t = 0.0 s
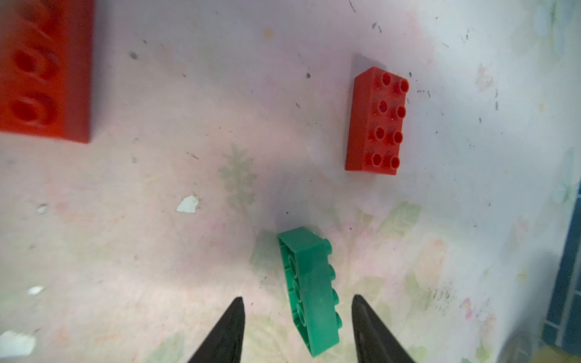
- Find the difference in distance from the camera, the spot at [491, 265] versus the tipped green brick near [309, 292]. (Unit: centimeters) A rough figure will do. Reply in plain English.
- By about 13 cm.
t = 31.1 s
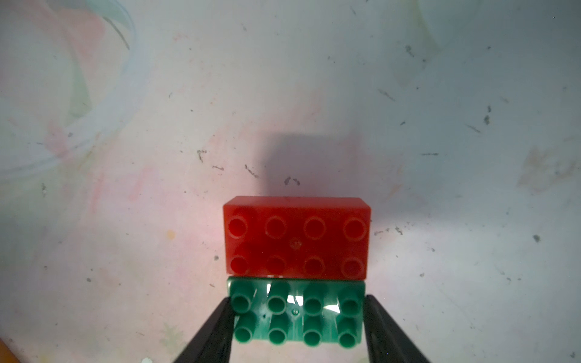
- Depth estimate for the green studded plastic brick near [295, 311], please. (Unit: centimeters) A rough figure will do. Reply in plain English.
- 9 cm.
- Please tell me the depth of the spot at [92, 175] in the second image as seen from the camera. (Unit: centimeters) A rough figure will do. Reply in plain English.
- Maybe 13 cm.
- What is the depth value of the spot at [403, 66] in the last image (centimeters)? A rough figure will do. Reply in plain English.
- 11 cm, roughly.
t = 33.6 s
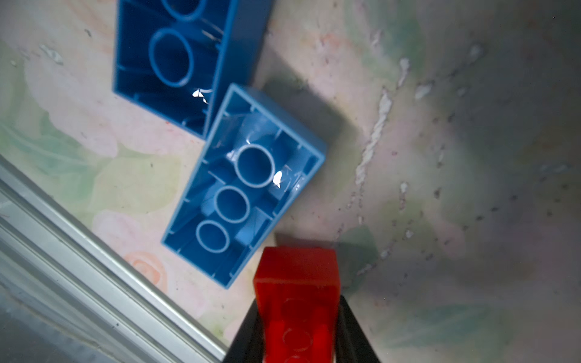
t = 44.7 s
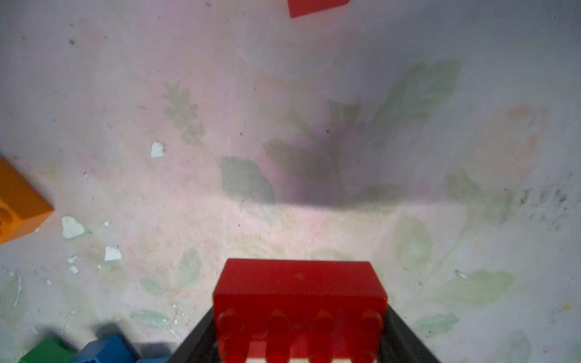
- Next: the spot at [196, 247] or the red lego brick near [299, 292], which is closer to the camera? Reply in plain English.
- The red lego brick near [299, 292] is nearer the lens.
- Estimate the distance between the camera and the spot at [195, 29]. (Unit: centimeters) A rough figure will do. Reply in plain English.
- I'd say 12 cm.
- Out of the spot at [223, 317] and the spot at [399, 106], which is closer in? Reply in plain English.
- The spot at [223, 317], I think.
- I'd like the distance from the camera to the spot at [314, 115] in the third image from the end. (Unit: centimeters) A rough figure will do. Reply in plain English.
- Depth: 11 cm.
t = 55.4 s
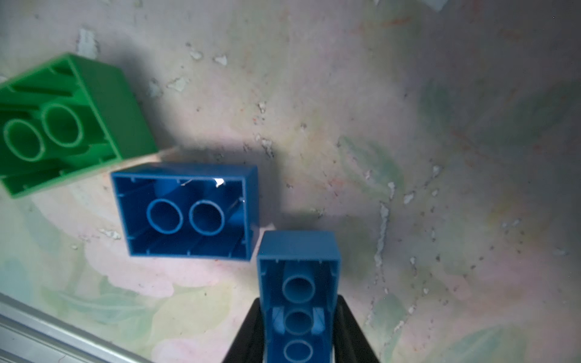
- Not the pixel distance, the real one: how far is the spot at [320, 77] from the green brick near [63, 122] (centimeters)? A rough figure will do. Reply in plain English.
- Straight line: 9 cm.
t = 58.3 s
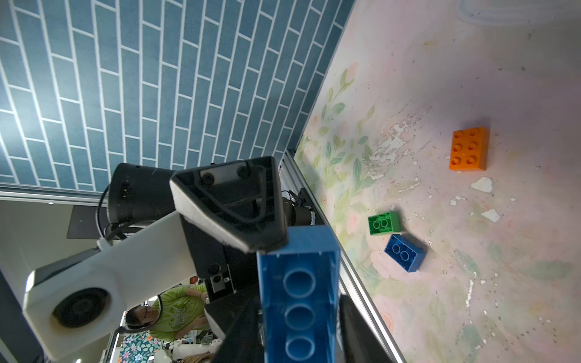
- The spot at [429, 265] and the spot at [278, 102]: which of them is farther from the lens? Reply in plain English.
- The spot at [278, 102] is farther.
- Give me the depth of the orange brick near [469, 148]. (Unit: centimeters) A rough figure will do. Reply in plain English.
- 25 cm.
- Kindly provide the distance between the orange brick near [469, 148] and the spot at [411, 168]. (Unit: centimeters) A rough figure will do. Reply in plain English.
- The distance is about 9 cm.
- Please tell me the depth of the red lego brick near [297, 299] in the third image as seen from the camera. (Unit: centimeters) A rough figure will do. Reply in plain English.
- 8 cm from the camera.
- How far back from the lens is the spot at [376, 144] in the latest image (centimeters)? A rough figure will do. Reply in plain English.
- The spot at [376, 144] in the latest image sits about 41 cm away.
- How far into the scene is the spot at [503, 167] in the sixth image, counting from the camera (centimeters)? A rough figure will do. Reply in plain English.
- Somewhere near 24 cm.
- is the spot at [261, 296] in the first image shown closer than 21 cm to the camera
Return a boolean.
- true
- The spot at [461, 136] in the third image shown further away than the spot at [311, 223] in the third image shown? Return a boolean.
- false
